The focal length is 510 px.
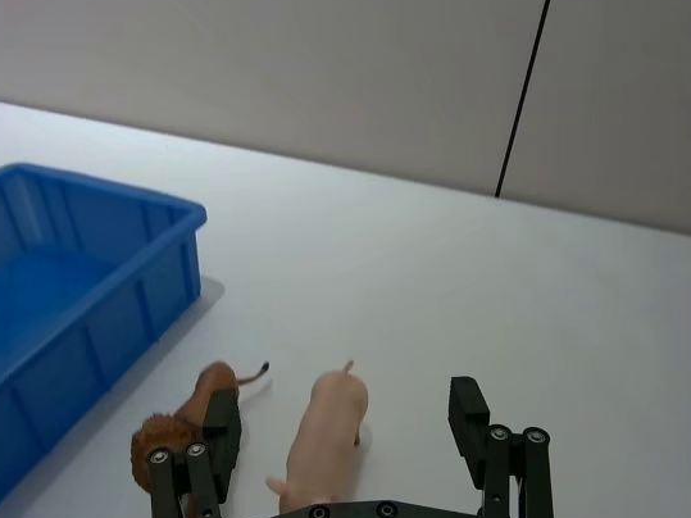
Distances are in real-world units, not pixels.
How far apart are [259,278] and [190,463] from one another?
268 mm

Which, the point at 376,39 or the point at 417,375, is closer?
the point at 417,375

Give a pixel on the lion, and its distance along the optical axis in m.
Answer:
(183, 427), 0.206 m

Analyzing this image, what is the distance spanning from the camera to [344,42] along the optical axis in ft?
1.673

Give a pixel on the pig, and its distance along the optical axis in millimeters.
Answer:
(324, 441), 230 millimeters

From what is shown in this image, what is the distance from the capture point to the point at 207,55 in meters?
0.559

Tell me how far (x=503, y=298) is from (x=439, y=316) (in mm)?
60

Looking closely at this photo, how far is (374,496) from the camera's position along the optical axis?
0.260 m

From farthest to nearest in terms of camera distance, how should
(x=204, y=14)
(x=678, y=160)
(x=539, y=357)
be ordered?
(x=204, y=14) > (x=678, y=160) > (x=539, y=357)

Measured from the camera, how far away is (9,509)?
23.7 cm

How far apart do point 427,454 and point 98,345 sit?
19.5cm

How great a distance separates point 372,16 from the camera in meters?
0.489

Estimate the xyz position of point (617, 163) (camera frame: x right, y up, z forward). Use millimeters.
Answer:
(259, 91, 489)

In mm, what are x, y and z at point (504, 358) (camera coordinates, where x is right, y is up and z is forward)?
(109, -69, 349)

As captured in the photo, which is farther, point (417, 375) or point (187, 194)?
point (187, 194)

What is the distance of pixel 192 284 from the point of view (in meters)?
0.363

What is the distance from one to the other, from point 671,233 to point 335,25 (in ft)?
1.277

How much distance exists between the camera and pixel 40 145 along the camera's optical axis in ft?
1.885

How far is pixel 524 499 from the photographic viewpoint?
0.135 m
